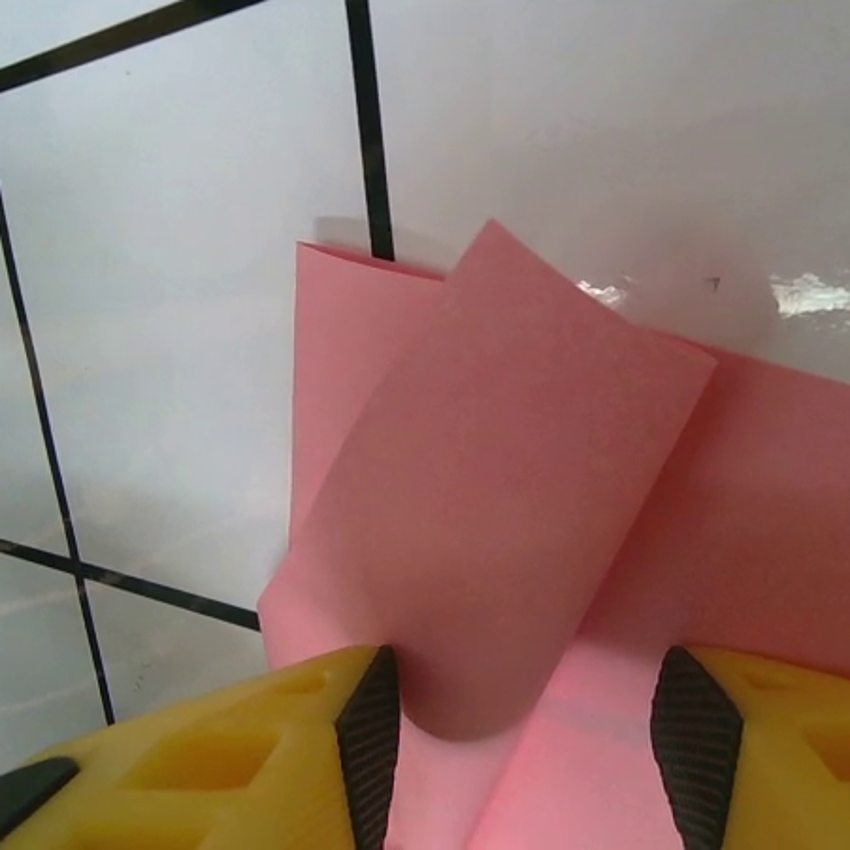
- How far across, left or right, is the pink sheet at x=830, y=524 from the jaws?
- Right: 0.030 m
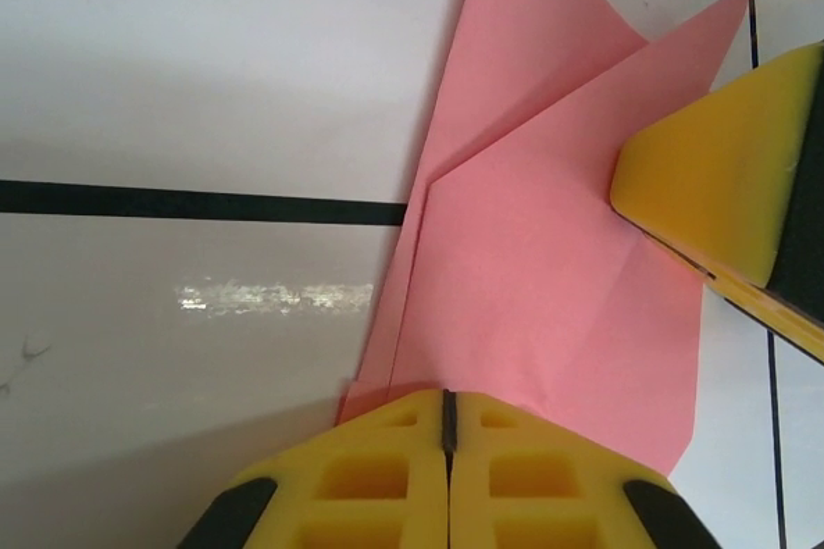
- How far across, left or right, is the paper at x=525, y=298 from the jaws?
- Right: 0.015 m
